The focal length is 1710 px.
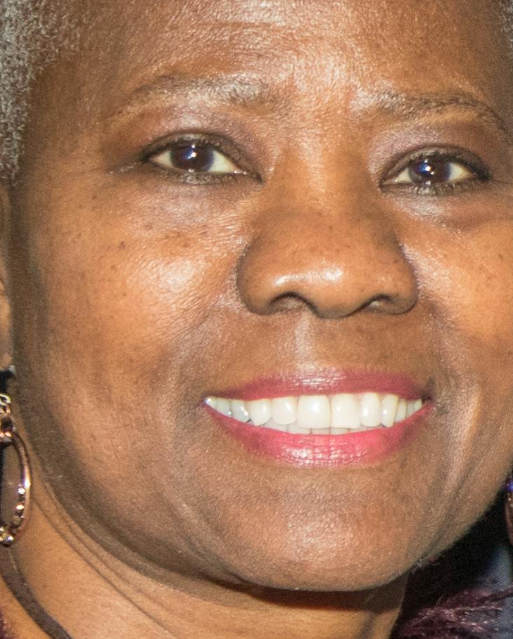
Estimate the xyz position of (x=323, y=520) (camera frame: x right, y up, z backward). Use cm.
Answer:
(5, -15, -126)

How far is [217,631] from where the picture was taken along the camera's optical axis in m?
1.38

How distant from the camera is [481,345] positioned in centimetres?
133

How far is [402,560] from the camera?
4.23ft

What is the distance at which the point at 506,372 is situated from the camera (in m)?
1.34

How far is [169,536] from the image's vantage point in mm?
1302

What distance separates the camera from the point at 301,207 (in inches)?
49.2

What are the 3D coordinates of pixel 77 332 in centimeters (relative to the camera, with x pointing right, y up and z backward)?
(-13, -1, -128)

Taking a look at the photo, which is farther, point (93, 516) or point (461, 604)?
point (461, 604)

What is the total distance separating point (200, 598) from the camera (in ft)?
4.49

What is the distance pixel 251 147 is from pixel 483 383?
260 mm

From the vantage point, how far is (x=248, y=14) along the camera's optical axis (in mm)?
1266

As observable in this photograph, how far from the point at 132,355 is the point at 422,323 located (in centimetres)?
22

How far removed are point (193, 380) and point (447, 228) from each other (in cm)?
24

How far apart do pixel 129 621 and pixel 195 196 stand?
364mm

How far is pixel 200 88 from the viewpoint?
1265mm

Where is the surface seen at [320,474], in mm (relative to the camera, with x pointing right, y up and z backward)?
(47, -115, -1263)

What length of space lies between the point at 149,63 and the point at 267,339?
0.23 m

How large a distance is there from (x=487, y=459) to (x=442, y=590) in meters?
0.41
